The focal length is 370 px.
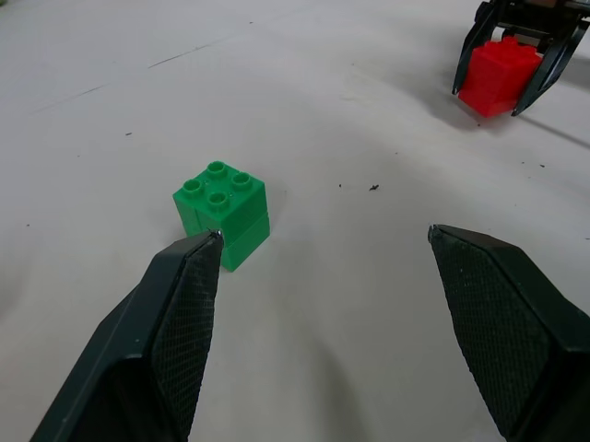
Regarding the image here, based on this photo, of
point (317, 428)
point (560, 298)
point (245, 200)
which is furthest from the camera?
point (245, 200)

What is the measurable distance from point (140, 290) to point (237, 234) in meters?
0.11

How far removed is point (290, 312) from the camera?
0.17 meters

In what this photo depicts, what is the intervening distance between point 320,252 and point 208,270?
0.350 ft

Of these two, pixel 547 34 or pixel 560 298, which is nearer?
pixel 560 298

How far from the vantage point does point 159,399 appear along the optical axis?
60 mm

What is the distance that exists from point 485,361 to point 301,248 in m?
0.12

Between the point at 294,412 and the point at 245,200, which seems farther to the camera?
the point at 245,200

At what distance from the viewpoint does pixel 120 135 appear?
0.27 metres

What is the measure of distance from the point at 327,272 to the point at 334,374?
5.1 centimetres

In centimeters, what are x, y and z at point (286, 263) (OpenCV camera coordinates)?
(-0.4, 2.1, 18.6)

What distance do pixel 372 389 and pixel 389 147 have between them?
0.16 m

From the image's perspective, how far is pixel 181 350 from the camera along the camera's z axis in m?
0.07

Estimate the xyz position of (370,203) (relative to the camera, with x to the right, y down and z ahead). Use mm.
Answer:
(43, -11, 210)

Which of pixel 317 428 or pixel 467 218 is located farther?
pixel 467 218

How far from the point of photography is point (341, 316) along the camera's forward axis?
0.16 metres

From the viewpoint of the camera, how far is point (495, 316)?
0.232 feet

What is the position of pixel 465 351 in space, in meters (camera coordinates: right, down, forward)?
(0.039, 0.030, 0.084)

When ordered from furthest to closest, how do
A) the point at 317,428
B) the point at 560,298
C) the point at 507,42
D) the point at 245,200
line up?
the point at 507,42 → the point at 245,200 → the point at 317,428 → the point at 560,298

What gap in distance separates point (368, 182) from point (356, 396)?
0.13 m

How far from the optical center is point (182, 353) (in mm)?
68

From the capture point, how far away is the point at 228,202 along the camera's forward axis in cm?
16.7

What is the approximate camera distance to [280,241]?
19.6 centimetres
